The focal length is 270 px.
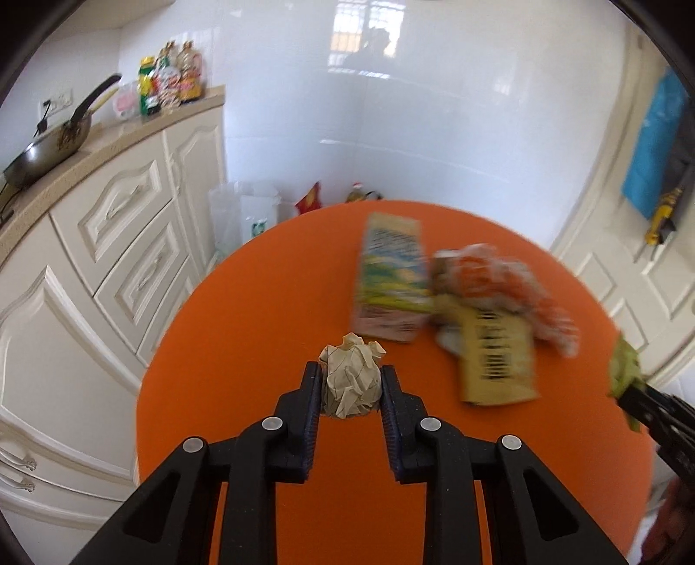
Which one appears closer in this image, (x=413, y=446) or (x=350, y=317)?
(x=413, y=446)

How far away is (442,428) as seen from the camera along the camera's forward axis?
6.7 cm

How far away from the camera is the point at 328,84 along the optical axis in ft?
2.614

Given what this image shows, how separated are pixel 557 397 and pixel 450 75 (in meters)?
1.055

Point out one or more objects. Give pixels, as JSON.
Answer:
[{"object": "round orange counter", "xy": [226, 391]}]

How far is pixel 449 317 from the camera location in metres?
0.215

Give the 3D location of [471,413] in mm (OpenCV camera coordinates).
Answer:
(96, 90, 169)

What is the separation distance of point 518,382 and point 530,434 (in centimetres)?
4.7

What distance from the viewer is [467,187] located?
103.8cm

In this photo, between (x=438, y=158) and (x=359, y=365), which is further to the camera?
(x=438, y=158)

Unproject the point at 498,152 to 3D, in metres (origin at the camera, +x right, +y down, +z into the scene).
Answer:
(0.661, -0.588, 0.880)

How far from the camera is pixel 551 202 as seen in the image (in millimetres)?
968

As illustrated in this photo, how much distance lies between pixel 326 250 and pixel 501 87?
41.24 inches

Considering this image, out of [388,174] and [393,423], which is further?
[388,174]

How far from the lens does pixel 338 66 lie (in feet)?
2.411

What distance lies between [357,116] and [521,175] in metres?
0.757

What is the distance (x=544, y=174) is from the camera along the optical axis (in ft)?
2.886

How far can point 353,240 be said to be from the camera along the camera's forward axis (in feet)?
0.950
